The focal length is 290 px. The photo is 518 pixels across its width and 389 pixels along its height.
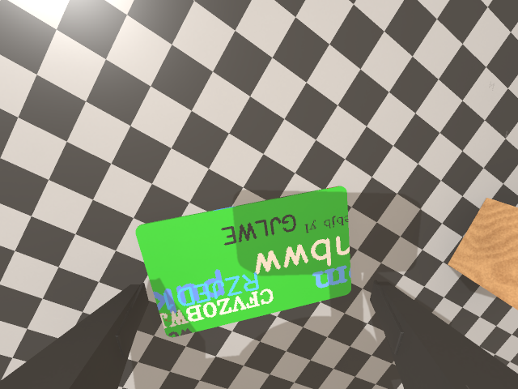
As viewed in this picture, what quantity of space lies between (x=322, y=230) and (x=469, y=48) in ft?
0.301

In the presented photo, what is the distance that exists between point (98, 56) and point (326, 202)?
3.81 inches

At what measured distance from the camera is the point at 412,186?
128 millimetres

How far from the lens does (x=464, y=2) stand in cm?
10.9

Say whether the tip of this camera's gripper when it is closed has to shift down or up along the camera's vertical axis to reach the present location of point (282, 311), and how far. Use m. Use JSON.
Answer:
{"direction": "down", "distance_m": 0.018}

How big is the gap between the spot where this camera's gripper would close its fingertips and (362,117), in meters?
0.078

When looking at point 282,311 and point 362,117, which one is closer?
point 362,117

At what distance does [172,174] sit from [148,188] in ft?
0.034

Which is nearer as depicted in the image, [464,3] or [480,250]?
[464,3]

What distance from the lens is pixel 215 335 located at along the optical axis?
13.2 cm

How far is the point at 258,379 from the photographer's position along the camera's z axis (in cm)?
14.4

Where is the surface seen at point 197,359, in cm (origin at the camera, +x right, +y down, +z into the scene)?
(-2.8, 7.6, 13.4)

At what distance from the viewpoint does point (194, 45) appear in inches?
3.82

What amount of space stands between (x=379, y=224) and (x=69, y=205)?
12.5cm

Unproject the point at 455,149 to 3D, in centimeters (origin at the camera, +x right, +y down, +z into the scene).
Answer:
(8.5, -1.9, 12.6)

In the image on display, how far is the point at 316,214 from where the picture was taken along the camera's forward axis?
12.2 cm

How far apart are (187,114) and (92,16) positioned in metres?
0.039

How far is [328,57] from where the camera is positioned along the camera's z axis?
106 millimetres

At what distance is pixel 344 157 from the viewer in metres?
0.118

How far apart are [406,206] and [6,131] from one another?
154 millimetres

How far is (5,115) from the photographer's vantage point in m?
0.093

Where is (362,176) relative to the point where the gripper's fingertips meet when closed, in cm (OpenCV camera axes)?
(4.3, -4.4, 1.2)

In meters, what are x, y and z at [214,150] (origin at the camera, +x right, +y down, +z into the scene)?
(-0.016, -0.016, 0.108)
